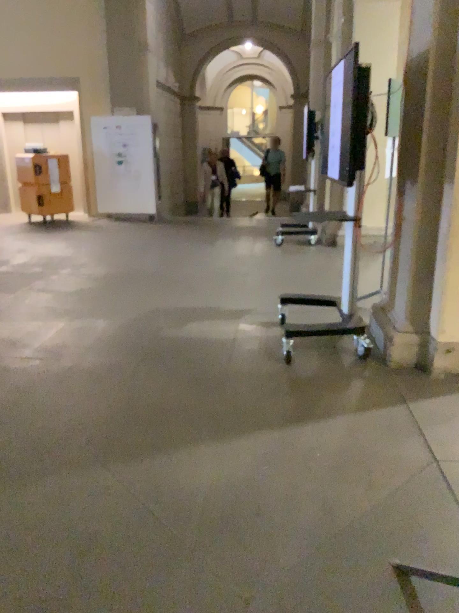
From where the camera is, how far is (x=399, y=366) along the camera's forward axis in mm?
3197

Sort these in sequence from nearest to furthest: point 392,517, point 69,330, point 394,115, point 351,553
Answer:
point 351,553
point 392,517
point 394,115
point 69,330

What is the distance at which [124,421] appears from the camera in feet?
8.66

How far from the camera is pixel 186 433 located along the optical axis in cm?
253

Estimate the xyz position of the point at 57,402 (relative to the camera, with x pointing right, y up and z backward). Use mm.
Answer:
(-947, -567, -2846)

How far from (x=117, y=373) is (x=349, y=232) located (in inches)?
70.6

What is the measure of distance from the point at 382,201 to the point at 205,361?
1944 mm

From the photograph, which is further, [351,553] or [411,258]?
[411,258]

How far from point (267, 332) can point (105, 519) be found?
219cm

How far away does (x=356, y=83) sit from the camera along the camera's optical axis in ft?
8.91

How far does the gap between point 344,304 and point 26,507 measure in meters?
2.38

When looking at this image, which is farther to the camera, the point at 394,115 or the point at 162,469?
the point at 394,115

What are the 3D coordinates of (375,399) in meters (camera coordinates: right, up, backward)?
(0.81, -0.55, -2.85)

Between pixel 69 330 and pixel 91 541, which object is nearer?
pixel 91 541

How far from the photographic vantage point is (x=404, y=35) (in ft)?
10.5

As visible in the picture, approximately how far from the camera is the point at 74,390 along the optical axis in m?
2.99

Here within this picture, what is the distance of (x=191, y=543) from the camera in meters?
1.81

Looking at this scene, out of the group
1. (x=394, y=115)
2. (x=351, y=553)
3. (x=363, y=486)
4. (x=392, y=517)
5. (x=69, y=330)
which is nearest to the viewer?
(x=351, y=553)

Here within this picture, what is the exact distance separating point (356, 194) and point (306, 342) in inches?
42.3

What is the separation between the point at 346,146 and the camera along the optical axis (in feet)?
9.31

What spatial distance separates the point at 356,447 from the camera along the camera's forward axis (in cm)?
239

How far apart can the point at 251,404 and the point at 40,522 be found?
1242 mm

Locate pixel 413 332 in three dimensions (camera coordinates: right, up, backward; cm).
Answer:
(115, -21, -320)
